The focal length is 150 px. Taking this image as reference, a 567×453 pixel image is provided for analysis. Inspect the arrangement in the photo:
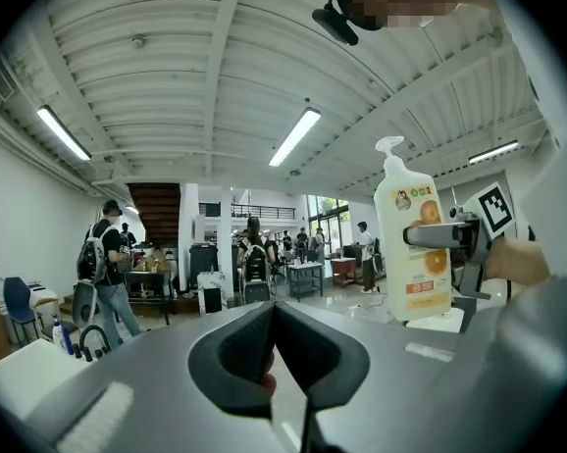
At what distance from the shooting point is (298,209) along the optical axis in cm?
449.4

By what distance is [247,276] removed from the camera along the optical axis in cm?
177.3

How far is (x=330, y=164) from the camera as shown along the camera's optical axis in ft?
9.613

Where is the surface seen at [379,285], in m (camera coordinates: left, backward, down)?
(-2.519, -3.369, 1.548)

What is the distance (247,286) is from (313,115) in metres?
2.145

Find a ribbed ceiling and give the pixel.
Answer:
(158,67)

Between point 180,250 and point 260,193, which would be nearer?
point 180,250

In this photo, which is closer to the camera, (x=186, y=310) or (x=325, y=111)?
(x=325, y=111)

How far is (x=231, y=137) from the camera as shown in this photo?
2015 mm

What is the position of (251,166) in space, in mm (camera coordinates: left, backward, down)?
(655, -2905, -1259)

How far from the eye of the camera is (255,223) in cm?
189.7

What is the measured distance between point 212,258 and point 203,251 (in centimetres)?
23.3

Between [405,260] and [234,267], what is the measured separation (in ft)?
10.663

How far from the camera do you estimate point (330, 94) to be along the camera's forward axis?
1.347m

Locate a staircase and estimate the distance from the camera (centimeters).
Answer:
(154, 203), 296.3 centimeters

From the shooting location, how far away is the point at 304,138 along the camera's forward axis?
2.174m

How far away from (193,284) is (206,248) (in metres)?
0.809

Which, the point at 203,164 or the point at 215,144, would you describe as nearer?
the point at 215,144

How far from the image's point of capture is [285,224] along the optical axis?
4325mm
